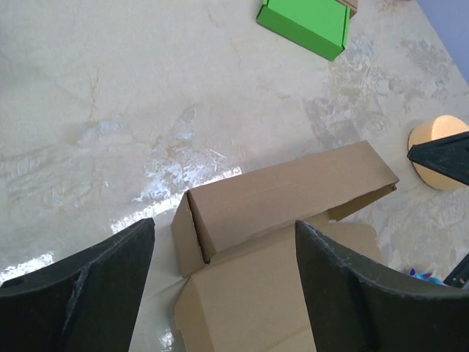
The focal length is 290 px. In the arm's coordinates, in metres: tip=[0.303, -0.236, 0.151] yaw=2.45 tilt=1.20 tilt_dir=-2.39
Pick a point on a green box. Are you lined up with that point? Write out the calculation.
Green box: pixel (315, 25)
Going straight down, the gripper lands at: (207, 234)
Error right in the image ≈ 0.152 m
Error up in the image ≈ 0.296 m
Image right, in the arm's axes = (cos(yaw), sin(yaw)) = (cos(2.45), sin(2.45)) = (-0.770, 0.638)
Image up, in the arm's axes = (-sin(yaw), cos(yaw)) = (-0.638, -0.770)
Move = error right × image right + error up × image up = 0.152 × (-0.770, 0.638) + 0.296 × (-0.638, -0.770) = (-0.306, -0.131) m
Goal = tip + move = (0.303, -0.236) + (-0.306, -0.131) = (-0.003, -0.367) m
Length of the move = √((-0.306)² + (-0.131)²) = 0.333 m
Lined up (within 0.02 m)? 0.333 ≥ 0.02, so no
